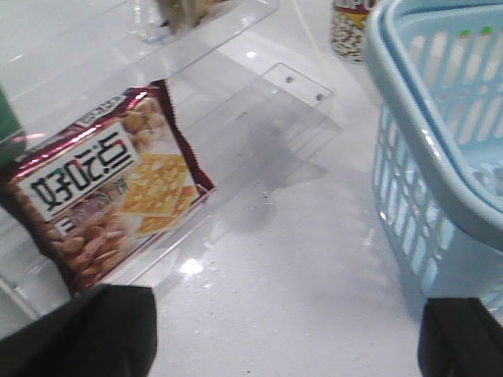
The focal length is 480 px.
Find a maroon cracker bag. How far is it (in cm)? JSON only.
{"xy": [104, 188], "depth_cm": 35.8}
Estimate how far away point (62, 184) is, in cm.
33.4
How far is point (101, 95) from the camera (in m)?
0.547
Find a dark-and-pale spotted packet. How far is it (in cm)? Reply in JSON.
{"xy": [354, 27], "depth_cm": 55.5}
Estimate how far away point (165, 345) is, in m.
0.379
